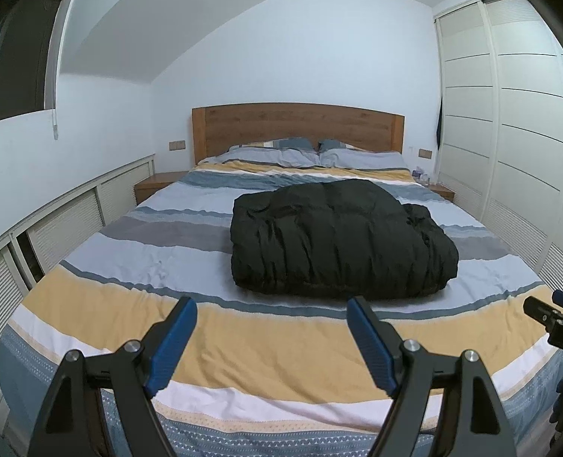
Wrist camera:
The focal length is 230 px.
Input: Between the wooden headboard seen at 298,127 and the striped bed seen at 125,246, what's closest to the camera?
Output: Closer: the striped bed
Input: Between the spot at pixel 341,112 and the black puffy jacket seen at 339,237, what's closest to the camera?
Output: Closer: the black puffy jacket seen at 339,237
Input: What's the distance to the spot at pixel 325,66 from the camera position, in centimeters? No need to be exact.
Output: Looks like 159 centimeters.
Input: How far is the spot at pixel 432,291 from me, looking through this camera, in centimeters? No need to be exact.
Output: Around 41 centimeters.
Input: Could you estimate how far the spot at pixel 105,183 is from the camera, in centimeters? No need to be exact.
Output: That's 133 centimeters.
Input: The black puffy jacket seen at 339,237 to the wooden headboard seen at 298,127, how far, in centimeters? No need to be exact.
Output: Around 164 centimeters.
